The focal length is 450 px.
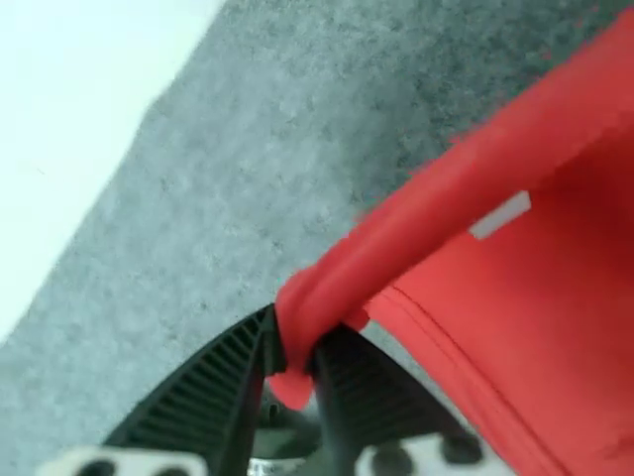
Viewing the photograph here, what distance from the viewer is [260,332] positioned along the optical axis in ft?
0.382

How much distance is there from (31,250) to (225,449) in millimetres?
348

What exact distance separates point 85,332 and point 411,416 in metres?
0.328

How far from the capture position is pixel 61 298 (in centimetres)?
35.9

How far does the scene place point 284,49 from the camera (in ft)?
0.856

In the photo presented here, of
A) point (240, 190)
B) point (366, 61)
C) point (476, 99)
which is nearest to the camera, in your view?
point (476, 99)

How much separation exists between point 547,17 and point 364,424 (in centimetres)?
19.9

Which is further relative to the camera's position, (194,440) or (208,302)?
(208,302)

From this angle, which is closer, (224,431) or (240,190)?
(224,431)

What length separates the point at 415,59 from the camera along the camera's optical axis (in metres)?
0.226

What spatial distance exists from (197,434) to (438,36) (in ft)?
0.691

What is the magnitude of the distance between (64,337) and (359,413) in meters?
0.344

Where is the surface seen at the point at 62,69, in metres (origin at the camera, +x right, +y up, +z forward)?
(-0.165, 0.110, 0.293)

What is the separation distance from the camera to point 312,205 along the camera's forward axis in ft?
0.835

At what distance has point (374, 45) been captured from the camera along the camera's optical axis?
23.6cm

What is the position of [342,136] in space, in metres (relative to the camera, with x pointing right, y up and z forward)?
(0.015, 0.056, 0.245)

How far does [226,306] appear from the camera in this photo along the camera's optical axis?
0.284 m

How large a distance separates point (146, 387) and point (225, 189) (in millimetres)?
155

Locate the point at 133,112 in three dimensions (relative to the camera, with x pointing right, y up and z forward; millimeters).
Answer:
(-126, 87, 311)

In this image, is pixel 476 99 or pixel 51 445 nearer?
pixel 476 99

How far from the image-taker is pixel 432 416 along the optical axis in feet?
0.284

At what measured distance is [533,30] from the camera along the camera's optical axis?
7.94 inches

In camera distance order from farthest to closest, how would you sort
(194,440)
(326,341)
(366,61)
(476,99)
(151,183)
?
(151,183) → (366,61) → (476,99) → (326,341) → (194,440)
